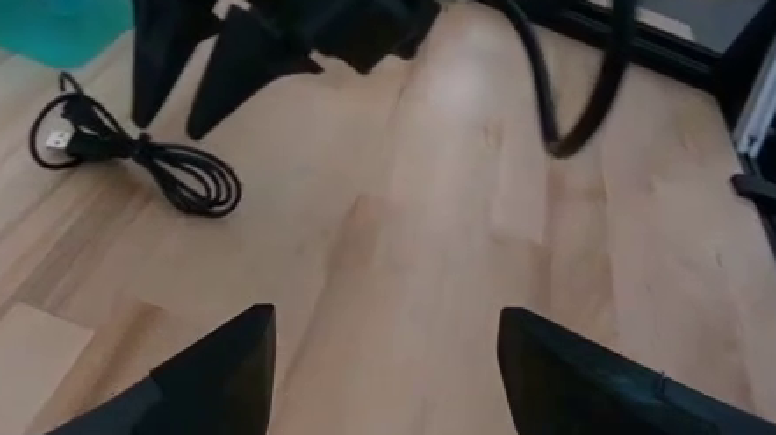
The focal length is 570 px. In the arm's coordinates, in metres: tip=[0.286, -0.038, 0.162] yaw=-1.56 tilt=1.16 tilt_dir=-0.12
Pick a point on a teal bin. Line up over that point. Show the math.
Teal bin: pixel (51, 21)
Spot straight below the gripper: below the picture
Offset right in the picture ~ -0.172 m
Offset up in the picture ~ 0.294 m
Picture right, in the arm's axes = (cos(yaw), sin(yaw)) = (cos(-1.56), sin(-1.56)) = (0.011, -1.000)
Picture up, in the arm's axes = (-sin(yaw), cos(yaw)) = (1.000, 0.011)
Move = offset right * picture right + offset up * picture up = -0.172 * (0.011, -1.000) + 0.294 * (1.000, 0.011) = (0.292, 0.175) m
Goal = tip + move = (0.286, -0.038) + (0.292, 0.175) = (0.578, 0.137) m
Length of the move = sqrt(0.292**2 + 0.175**2) = 0.340 m
Lined up before the move (within 0.02 m)? 0.340 >= 0.02, so no
